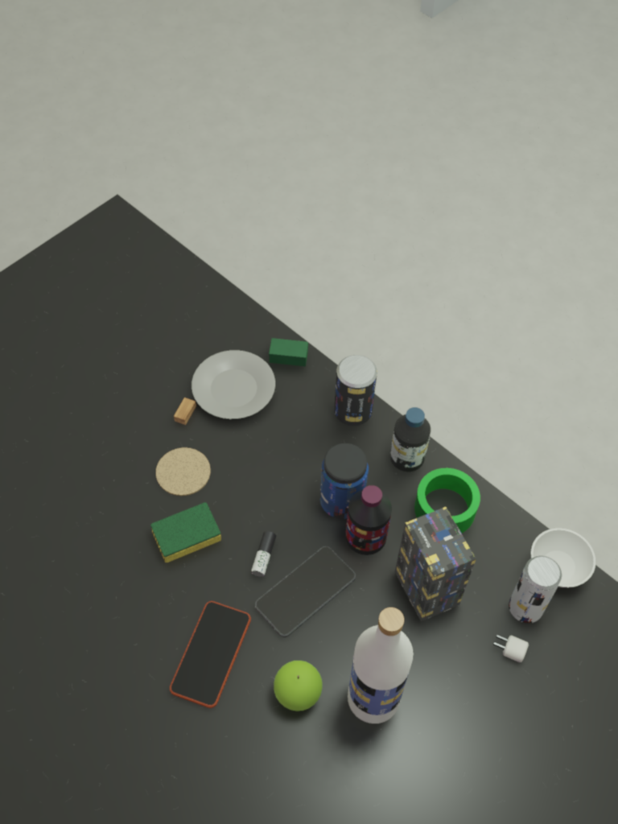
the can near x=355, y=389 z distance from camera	1.64 m
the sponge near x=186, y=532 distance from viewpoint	1.59 m
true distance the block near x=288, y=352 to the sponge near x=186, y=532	0.39 m
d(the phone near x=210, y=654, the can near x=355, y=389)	0.47 m
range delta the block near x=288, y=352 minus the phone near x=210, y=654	0.28 m
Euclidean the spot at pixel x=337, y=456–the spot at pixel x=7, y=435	0.58 m
